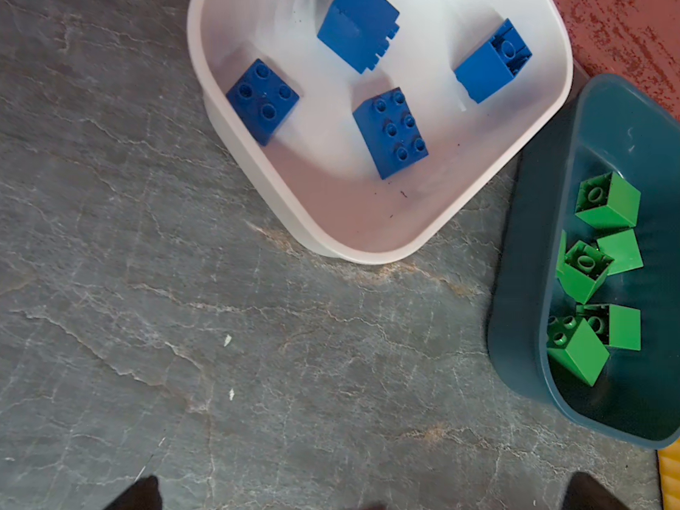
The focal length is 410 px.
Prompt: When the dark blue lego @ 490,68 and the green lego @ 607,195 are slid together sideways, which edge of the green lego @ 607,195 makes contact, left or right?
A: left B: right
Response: A

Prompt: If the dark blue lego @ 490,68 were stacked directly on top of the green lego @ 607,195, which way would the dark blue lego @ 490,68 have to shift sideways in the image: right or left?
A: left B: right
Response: B

